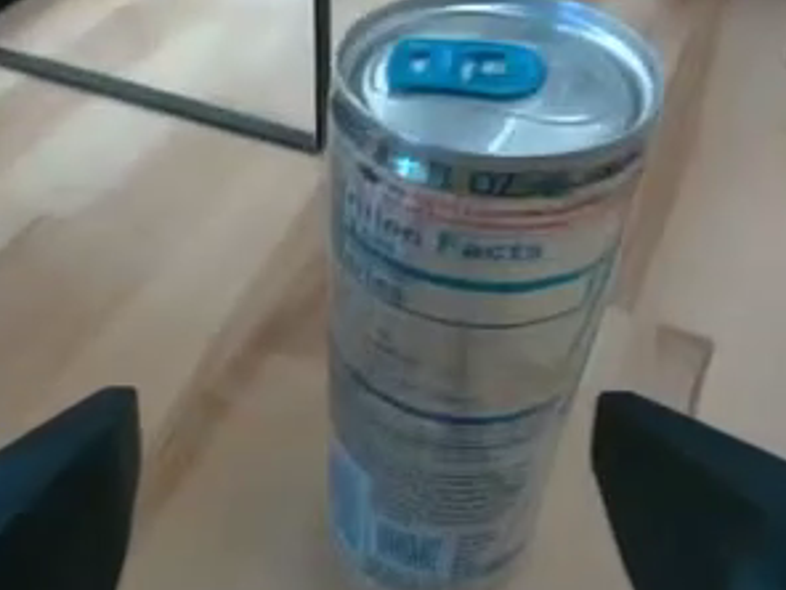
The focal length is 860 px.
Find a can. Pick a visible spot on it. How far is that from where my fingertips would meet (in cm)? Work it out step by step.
Where the fingertips would meet: pixel (368, 427), depth ≈ 11.0 cm
Can: pixel (481, 296), depth ≈ 14.2 cm
Forward = object depth - fingertip depth = 14.2 - 11.0 = 3.2 cm
Right of the fingertips ≈ 2.2 cm
Down from the fingertips ≈ -1.6 cm
Total distance = √(forward² + right² + down²) = √(3.2² + 2.2² + (-1.6)²) = 4.2 cm
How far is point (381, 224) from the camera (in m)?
0.14
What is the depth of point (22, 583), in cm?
7.1
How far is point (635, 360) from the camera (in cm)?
26.5
